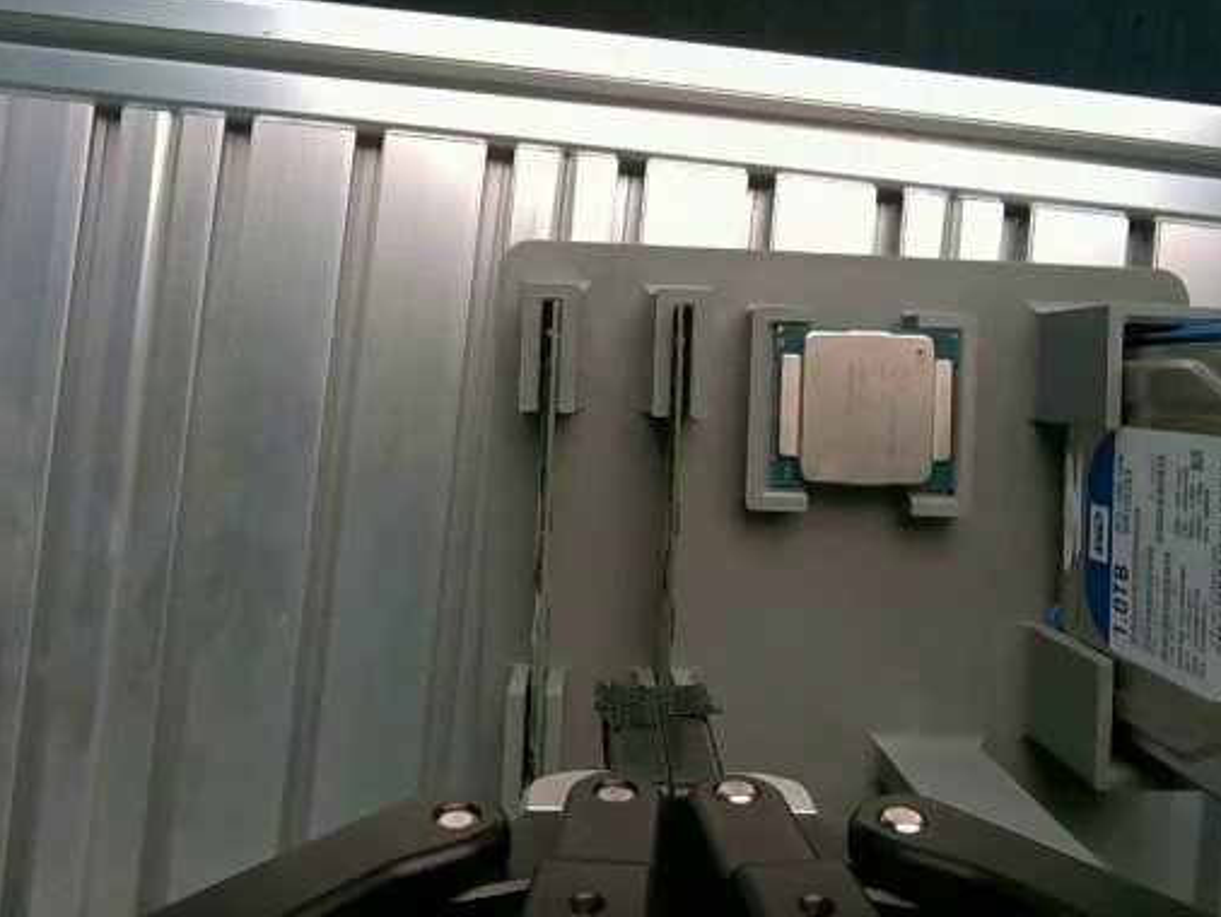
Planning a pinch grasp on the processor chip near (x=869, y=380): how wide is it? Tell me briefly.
Somewhere near 1.5 inches.
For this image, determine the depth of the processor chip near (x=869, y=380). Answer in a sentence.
It's about 10.5 inches away.
